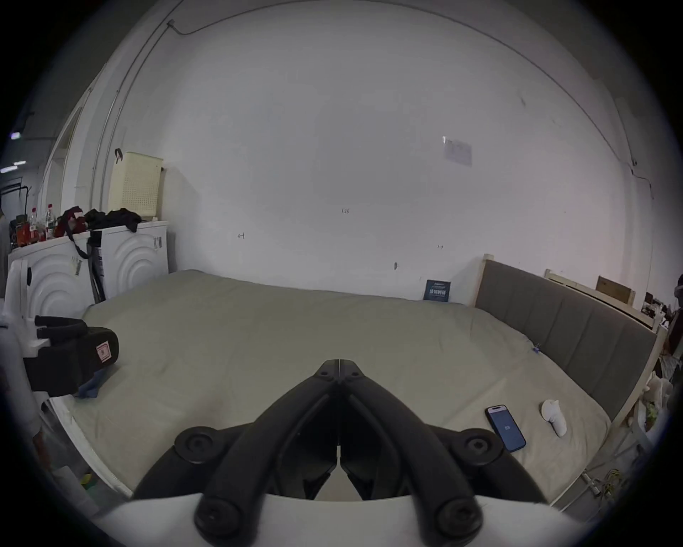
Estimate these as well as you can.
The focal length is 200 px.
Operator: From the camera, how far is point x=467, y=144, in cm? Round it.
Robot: Approx. 99 centimetres
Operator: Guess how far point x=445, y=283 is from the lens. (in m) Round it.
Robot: Approx. 1.21 metres
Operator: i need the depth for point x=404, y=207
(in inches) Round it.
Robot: Approx. 44 inches
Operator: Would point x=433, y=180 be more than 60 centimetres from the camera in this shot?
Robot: Yes
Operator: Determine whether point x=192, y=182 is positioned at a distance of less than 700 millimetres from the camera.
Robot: No
